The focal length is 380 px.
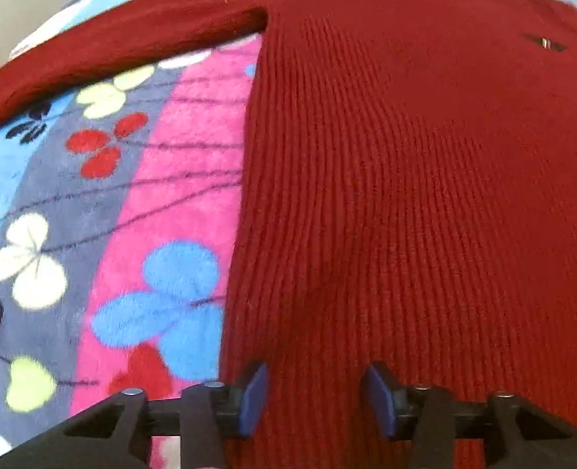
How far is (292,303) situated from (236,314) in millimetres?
23

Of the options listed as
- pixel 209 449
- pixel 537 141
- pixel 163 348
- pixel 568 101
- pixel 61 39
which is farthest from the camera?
pixel 61 39

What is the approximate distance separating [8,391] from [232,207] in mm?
168

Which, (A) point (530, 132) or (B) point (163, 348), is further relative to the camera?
(A) point (530, 132)

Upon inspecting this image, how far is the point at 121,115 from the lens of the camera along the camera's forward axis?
24.7 cm

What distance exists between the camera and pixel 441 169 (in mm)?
201

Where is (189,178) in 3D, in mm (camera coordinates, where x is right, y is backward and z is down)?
(-58, -215, -34)

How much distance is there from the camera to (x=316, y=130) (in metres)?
0.21

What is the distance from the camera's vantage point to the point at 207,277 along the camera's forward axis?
183mm

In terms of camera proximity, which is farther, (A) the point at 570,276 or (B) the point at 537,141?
(B) the point at 537,141

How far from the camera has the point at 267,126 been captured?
21.3 cm

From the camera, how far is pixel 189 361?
0.534 feet

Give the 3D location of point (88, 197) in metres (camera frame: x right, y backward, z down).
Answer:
(-0.125, -0.209, -0.026)

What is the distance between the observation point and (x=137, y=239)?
19.4 centimetres

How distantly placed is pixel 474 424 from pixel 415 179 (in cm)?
14.1

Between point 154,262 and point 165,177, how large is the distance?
0.185ft

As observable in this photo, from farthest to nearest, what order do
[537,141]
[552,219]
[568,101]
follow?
[568,101] → [537,141] → [552,219]

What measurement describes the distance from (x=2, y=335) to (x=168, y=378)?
0.11 m

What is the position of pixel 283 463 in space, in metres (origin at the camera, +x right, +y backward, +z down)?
(-0.003, -0.124, 0.087)

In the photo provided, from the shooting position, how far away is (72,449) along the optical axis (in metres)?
0.06

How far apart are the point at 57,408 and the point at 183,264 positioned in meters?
0.10

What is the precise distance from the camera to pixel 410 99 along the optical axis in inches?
9.15
